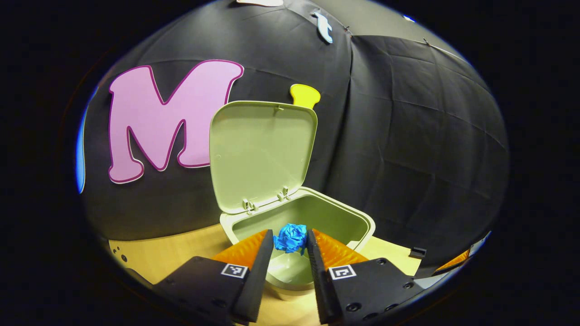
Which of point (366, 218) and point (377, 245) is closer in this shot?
point (366, 218)

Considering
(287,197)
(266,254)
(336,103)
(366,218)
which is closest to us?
(266,254)

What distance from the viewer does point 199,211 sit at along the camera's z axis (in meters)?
0.375

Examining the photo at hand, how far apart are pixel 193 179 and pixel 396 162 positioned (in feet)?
2.891

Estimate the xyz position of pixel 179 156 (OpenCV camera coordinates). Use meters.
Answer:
(-0.265, -0.027, 0.271)

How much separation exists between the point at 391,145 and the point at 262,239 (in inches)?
31.07

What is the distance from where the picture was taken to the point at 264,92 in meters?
0.352

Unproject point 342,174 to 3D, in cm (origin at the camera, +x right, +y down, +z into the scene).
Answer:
(30.5, 4.8, 80.6)

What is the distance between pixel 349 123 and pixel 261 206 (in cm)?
71.5

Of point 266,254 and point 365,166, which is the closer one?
point 266,254

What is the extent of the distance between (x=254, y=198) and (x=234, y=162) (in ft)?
0.272

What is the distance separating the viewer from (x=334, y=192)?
2.799ft

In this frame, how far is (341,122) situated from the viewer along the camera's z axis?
69.7 centimetres

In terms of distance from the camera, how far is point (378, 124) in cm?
64.9

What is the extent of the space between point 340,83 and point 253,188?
68.3cm

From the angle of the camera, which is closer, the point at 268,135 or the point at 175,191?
the point at 268,135

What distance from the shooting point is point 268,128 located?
201 millimetres

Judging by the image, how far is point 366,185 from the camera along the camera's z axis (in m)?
0.740

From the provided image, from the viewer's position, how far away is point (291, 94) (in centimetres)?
41.6

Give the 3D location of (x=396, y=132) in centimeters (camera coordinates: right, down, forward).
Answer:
(56.5, -20.5, 60.0)

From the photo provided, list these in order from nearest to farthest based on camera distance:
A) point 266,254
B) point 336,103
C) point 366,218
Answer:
point 266,254, point 366,218, point 336,103

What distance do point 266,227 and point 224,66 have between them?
432 millimetres

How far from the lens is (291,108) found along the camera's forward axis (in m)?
0.212
